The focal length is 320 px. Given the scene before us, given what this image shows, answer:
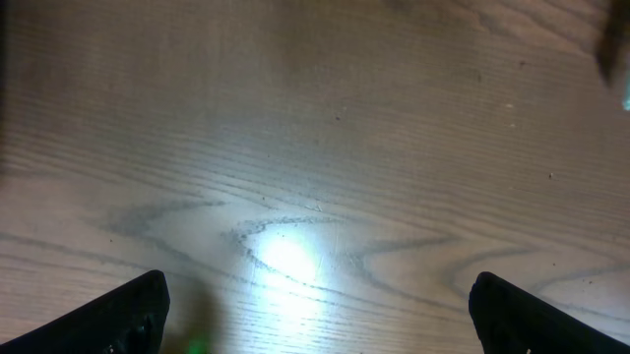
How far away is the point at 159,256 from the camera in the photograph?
290 mm

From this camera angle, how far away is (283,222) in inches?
11.40

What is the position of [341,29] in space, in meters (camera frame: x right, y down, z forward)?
(0.018, -0.117, 0.251)

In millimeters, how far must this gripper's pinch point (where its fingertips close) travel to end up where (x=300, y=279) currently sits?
220

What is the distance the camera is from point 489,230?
0.999 ft

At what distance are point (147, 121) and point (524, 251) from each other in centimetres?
36.7

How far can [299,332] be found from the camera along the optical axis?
321 mm

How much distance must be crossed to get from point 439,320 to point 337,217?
6.24 inches

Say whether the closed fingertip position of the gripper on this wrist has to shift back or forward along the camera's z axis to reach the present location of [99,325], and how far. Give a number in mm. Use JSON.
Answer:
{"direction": "back", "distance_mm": 25}

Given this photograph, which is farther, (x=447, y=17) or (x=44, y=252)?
(x=44, y=252)

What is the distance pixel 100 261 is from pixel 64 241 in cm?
3.5

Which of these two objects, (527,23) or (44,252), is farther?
(44,252)

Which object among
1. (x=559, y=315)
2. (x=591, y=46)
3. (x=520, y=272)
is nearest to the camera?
(x=559, y=315)

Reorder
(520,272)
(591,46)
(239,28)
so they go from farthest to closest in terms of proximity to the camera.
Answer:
(520,272), (591,46), (239,28)

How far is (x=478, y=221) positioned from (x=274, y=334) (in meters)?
0.229

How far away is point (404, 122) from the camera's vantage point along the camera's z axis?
0.895 ft

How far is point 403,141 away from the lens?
0.277m

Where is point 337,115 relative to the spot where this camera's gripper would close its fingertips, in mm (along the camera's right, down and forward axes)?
(17, -86, 172)

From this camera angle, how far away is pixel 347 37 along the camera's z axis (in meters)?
0.253

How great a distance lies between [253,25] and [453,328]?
34.6cm

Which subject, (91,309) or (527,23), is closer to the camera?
(91,309)

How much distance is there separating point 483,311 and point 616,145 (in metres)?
0.312

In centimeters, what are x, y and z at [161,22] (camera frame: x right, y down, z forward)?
(-11.9, -11.9, 24.1)

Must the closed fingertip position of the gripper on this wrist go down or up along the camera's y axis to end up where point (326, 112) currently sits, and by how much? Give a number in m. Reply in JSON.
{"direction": "up", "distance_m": 0.088}

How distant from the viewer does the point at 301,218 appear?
289mm

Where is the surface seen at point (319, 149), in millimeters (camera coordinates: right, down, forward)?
(1, -24, 274)

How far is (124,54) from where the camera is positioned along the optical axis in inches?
9.65
